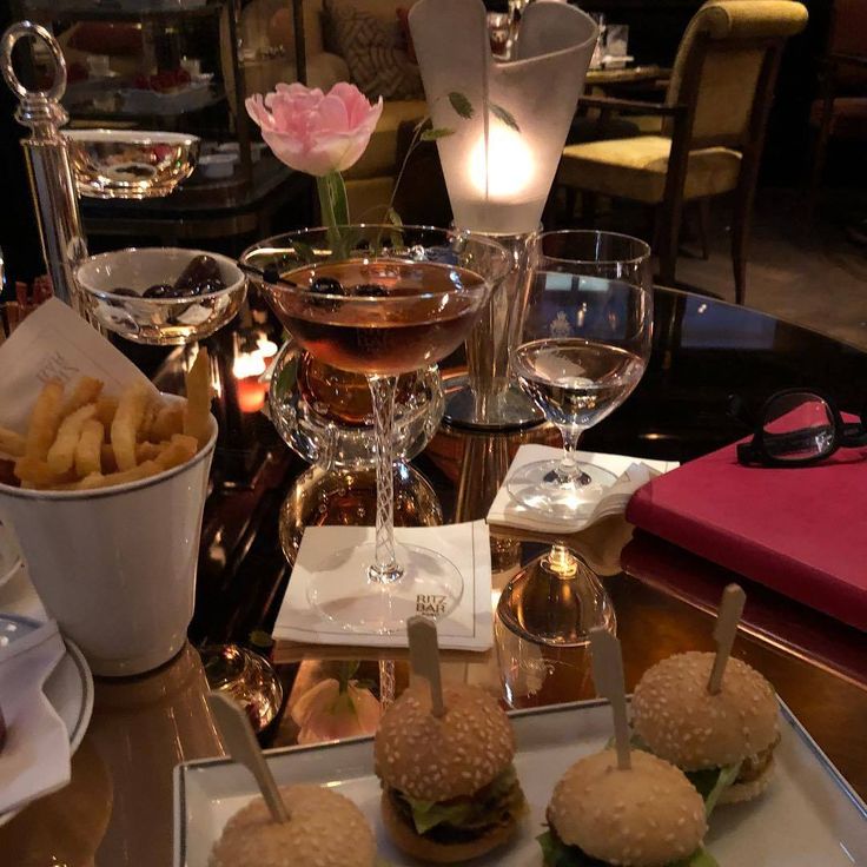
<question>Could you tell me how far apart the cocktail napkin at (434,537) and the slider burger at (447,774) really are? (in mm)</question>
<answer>That's roughly 181 mm.</answer>
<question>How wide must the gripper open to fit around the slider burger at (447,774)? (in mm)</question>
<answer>It's about 48 mm across.</answer>
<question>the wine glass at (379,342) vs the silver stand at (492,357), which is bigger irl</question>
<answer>The wine glass is bigger in reality.</answer>
